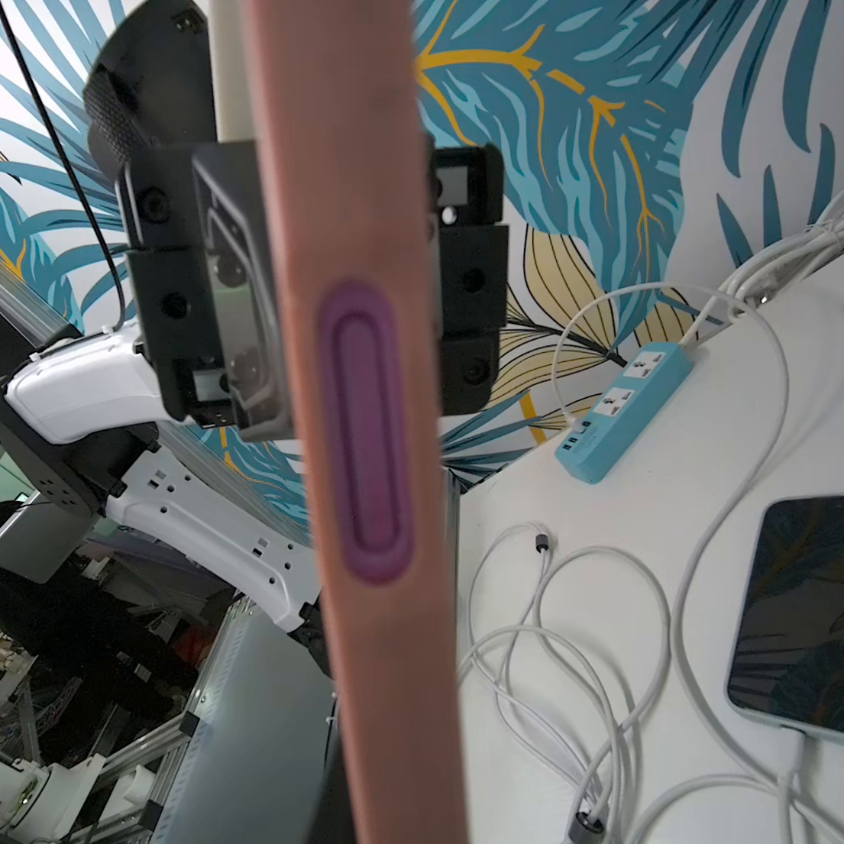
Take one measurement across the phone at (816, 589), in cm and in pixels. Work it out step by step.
True size ≈ 14.6 cm
Opposite edges: (801, 729), (827, 496)
Size in pixels = √((827 - 801)² + (729 - 496)²) = 234 px
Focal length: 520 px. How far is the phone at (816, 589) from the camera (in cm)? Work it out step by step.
Depth = focal length × true size / size in pixels = 520 × 14.6 / 234 = 32.4 cm
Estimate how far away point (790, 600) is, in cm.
32.4
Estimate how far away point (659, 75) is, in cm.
49.7
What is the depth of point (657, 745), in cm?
33.6
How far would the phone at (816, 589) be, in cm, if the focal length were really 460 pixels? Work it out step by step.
Depth = focal length × true size / size in pixels = 460 × 14.6 / 234 = 28.7 cm
